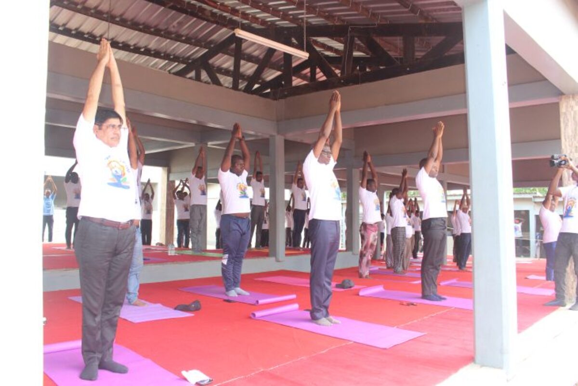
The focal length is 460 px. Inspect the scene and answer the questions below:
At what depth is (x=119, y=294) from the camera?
9.00 ft

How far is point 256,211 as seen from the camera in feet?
35.7

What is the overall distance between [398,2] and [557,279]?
16.3 feet

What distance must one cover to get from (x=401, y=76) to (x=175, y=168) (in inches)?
337

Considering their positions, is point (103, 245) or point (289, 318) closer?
point (103, 245)

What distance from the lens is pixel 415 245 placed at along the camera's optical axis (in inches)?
539

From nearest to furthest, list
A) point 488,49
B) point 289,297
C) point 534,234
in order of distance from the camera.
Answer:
1. point 488,49
2. point 289,297
3. point 534,234

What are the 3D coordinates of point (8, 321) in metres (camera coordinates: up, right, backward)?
(-0.42, -0.91, -1.48)

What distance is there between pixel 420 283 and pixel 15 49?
7.03 metres

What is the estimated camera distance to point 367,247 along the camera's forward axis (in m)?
7.71

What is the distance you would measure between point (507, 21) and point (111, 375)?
4002 mm

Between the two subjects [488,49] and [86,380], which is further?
[488,49]

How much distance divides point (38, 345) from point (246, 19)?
8.65 meters

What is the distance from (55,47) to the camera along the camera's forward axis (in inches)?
244

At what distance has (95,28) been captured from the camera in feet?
29.7

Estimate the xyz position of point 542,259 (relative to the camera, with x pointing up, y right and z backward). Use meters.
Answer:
(-2.09, 7.91, -14.23)

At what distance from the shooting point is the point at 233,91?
8.52 meters

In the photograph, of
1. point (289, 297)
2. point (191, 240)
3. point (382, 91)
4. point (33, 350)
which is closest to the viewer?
point (33, 350)

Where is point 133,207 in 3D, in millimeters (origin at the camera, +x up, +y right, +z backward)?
(-90, -966, -2828)

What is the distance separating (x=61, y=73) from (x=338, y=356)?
536 cm

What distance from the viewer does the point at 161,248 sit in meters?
11.3

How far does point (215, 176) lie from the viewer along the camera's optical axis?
14555 mm

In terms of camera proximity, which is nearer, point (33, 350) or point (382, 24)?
point (33, 350)
